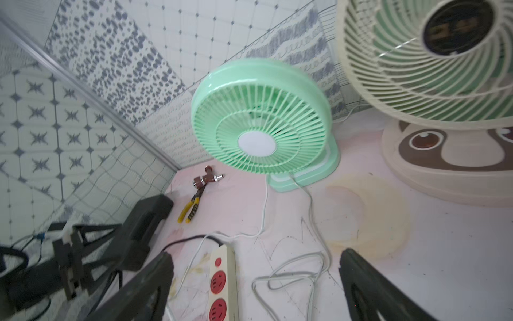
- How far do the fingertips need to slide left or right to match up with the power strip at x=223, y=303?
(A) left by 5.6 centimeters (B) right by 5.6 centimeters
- (A) left by 5.6 centimeters
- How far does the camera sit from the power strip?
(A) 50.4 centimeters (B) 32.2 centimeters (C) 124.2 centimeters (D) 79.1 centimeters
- (B) 32.2 centimeters
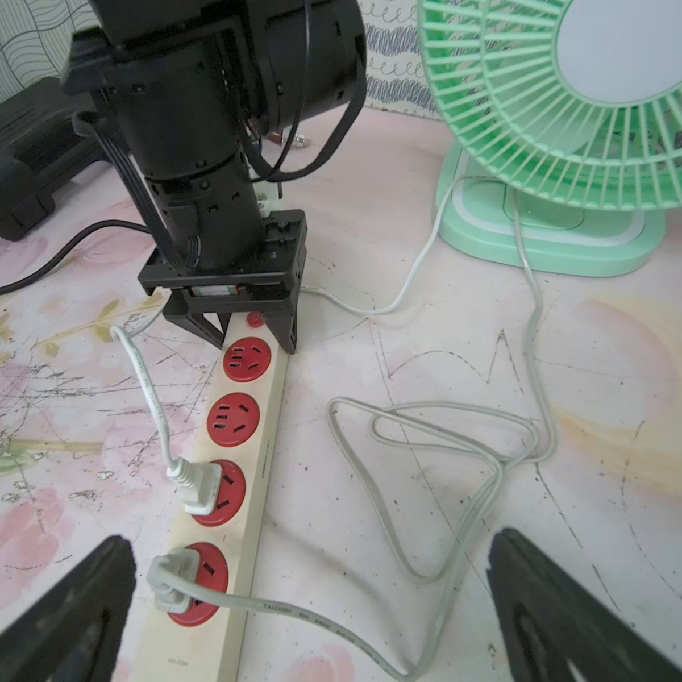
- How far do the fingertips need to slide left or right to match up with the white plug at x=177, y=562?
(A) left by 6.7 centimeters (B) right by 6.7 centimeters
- (A) left by 6.7 centimeters
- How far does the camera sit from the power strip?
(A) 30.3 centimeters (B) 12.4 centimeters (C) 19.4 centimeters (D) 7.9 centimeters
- (C) 19.4 centimeters
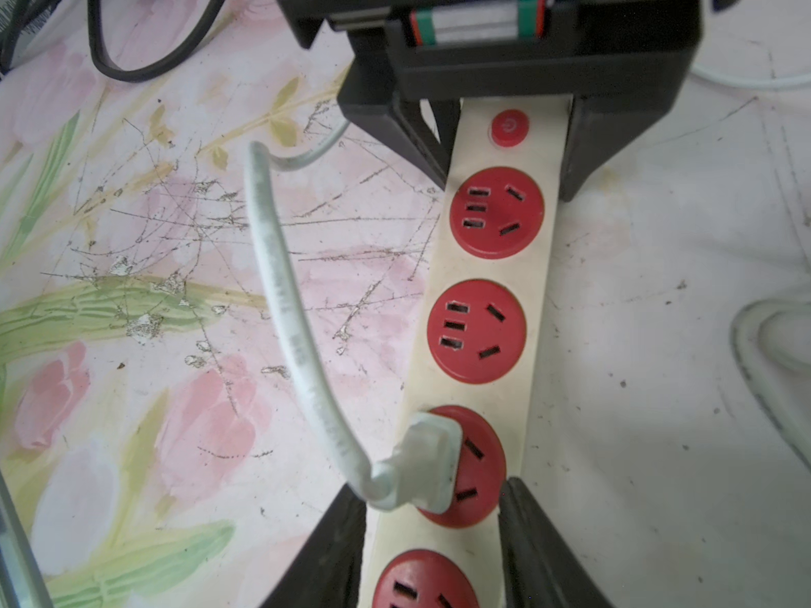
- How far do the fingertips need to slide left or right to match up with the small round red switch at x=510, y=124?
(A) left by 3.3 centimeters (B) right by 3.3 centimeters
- (B) right by 3.3 centimeters
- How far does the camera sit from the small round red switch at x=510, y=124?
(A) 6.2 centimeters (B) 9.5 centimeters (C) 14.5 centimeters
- (C) 14.5 centimeters
